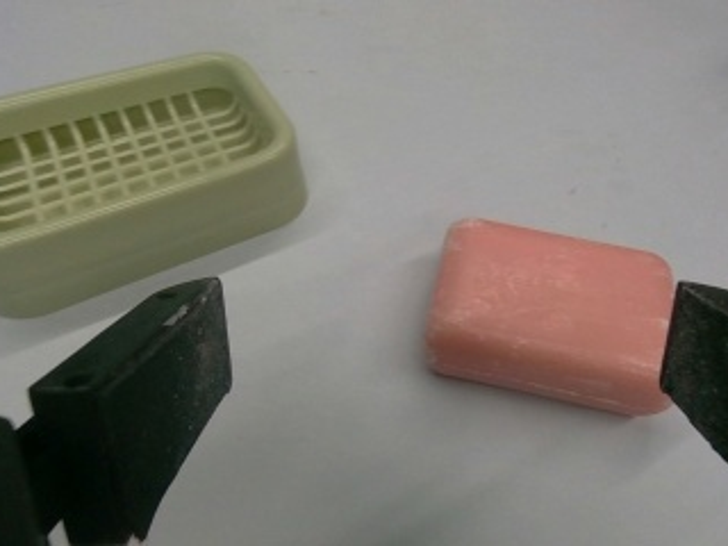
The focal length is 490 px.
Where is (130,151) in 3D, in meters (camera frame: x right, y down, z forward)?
(-0.094, -0.049, 0.205)

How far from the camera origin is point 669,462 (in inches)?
5.64

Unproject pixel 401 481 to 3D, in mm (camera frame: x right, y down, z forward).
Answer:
(11, 60, 142)

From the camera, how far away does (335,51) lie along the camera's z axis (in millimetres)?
285

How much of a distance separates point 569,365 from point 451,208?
0.092 metres

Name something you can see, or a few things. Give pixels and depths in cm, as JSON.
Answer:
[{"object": "pale green soap dish", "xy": [110, 176], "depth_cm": 19.8}]

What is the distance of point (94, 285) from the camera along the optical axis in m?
0.179

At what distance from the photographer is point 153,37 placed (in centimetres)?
29.2

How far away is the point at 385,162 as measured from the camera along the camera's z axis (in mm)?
226

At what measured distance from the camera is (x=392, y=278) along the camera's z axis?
186mm

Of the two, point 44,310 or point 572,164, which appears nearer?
point 44,310

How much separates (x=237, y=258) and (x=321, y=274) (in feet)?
0.110

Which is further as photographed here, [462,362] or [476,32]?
[476,32]

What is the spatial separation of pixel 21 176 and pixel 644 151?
10.81 inches

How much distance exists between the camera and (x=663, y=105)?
10.11 inches

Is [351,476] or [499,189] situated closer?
[351,476]

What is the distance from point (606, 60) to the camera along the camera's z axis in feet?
0.932

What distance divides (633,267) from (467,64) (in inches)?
6.89
